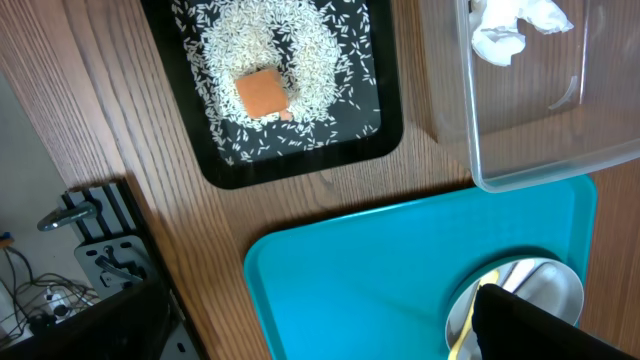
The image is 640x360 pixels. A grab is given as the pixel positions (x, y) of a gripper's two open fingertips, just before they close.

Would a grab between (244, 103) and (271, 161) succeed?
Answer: No

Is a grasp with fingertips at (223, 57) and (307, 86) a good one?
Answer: No

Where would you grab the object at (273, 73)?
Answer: [[233, 102], [294, 82]]

